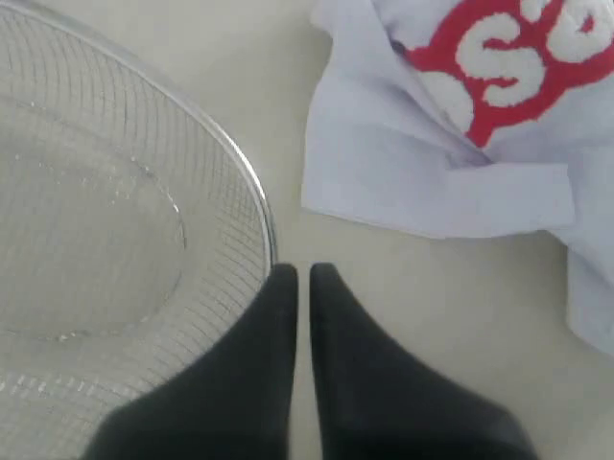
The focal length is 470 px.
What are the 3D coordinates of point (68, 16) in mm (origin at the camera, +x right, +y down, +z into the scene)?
(-134, -108, 269)

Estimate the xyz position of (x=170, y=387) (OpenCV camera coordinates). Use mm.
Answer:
(-19, 25, 66)

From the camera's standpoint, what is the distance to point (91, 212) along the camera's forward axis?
27.8 centimetres

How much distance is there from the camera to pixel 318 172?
0.962 feet

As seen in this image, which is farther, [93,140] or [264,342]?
[93,140]

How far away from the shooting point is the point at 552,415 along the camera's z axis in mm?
311

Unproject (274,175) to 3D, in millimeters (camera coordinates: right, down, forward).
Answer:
(-19, -20, 290)

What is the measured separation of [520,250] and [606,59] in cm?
13.2

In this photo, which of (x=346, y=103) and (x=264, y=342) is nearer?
(x=264, y=342)

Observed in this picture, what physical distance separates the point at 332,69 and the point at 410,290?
14.8 centimetres

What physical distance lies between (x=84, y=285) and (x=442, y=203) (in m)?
0.224

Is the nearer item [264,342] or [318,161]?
[264,342]

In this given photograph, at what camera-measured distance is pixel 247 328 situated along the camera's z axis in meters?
0.088

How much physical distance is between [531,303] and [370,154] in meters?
0.144

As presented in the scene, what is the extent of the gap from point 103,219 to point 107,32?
11.0 cm

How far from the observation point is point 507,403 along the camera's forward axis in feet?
1.012

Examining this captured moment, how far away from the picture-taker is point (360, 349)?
3.21 inches

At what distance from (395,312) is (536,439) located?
0.411ft

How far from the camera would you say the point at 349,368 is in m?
0.074

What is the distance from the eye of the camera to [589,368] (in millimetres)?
315

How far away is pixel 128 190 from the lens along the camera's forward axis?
28.3 cm
